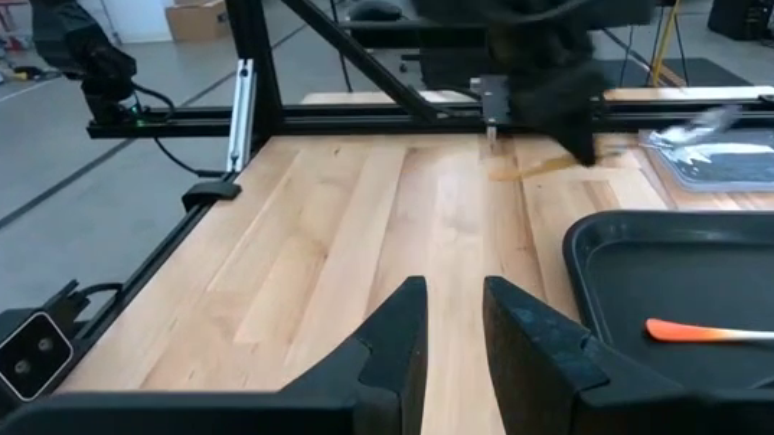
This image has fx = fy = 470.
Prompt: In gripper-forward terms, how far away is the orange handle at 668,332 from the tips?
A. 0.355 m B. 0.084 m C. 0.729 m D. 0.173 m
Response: D

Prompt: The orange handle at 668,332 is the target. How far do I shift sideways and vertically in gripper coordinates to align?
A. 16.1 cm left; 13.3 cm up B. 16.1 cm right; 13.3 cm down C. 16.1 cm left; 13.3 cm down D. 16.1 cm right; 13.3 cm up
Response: B

